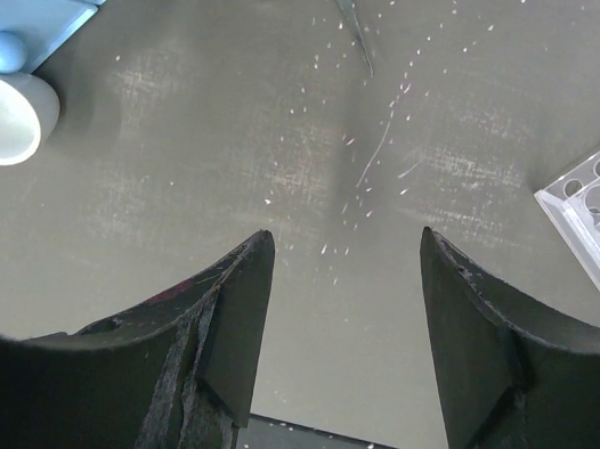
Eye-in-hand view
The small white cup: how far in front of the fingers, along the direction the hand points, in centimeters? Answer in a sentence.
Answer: For the fingertips to be even with the small white cup, the arm must advance 7.9 centimetres.
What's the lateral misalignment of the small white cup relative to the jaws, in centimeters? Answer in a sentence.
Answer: I need to move sideways to line up with the small white cup, and the move is 16.0 centimetres left.
